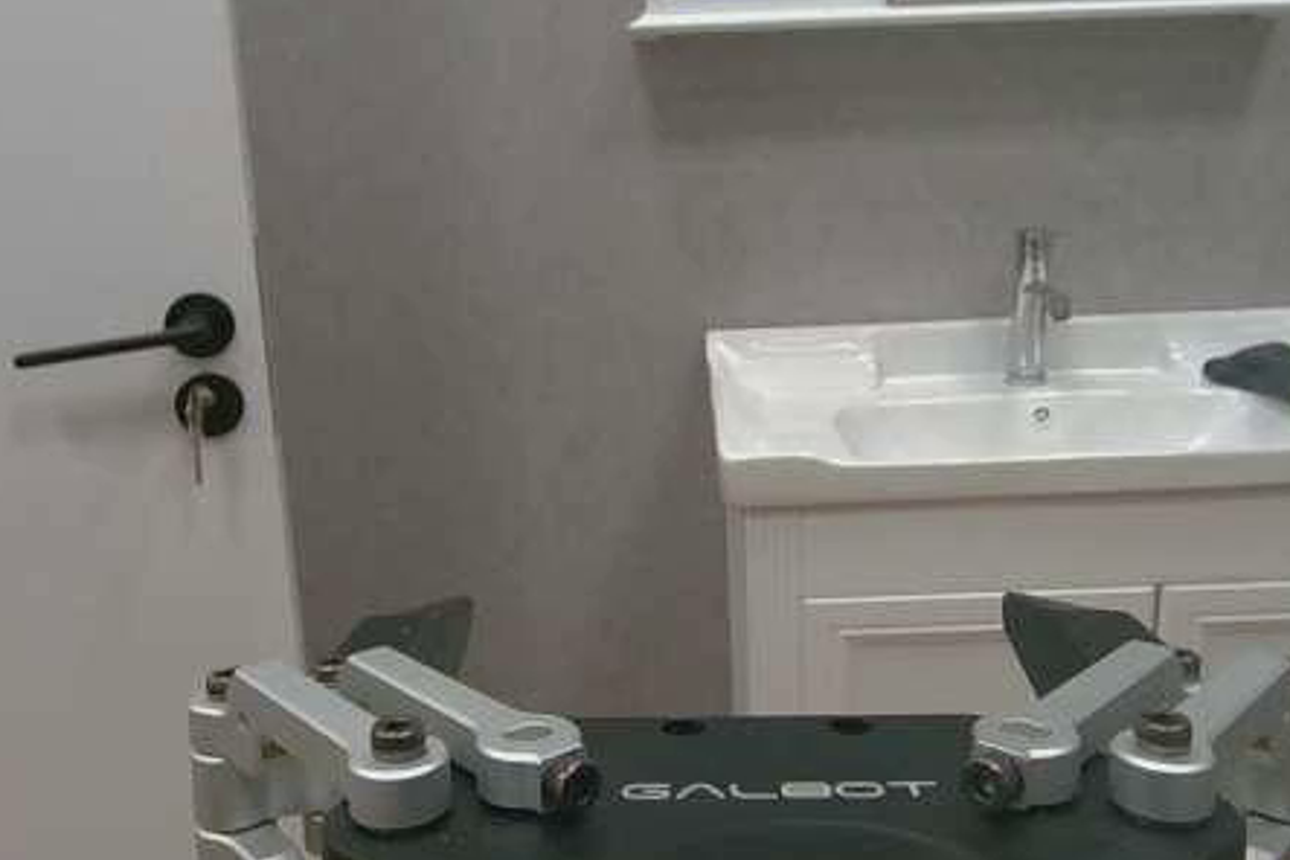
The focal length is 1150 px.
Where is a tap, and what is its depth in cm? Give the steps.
Pixel: (1041, 303)
Edge pixels: (1032, 384), (1048, 231)
Size in the image = √((1048 − 1032)² + (384 − 231)²) = 154 px
True size ≈ 19.1 cm
Distance from the camera = focal length × true size / size in the image = 1150 × 19.1 / 154 = 142.6 cm
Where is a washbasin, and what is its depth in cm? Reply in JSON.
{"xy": [835, 414], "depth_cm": 133.3}
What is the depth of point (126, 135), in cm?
86.6
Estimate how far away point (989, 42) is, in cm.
140.5
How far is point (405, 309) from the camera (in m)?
1.47
